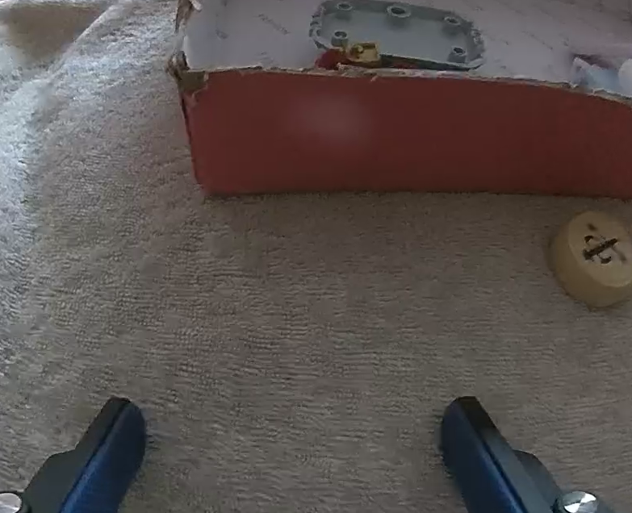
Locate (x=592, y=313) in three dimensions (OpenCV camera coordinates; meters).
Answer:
(0.088, 0.017, 0.140)

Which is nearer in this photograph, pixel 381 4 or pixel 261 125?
pixel 261 125

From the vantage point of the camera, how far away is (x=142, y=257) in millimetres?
141

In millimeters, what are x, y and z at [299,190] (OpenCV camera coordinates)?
(-5, -21, 155)

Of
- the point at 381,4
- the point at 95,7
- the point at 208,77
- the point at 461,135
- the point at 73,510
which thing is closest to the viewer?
the point at 73,510

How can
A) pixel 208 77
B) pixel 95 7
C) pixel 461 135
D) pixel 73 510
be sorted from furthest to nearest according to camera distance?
pixel 95 7 → pixel 461 135 → pixel 208 77 → pixel 73 510

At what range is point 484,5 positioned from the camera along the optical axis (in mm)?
241

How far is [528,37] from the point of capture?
225mm

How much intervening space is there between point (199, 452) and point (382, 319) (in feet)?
0.20

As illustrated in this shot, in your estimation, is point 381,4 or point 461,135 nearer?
point 461,135

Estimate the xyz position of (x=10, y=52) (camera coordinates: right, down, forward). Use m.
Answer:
(-0.153, -0.105, 0.201)

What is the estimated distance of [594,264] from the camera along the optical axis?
137 millimetres

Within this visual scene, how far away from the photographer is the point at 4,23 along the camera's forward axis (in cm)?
20.9

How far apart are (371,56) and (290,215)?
0.06 meters

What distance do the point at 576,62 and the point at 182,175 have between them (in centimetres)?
18.9

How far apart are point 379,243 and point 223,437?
2.86 inches

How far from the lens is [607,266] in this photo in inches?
5.37

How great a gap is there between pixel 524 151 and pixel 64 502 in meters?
0.15

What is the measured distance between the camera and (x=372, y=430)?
0.12 meters

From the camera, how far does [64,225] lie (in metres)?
0.14

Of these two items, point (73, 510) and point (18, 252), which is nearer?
point (73, 510)

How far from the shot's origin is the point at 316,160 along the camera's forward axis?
144mm

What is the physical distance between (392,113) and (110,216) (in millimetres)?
92
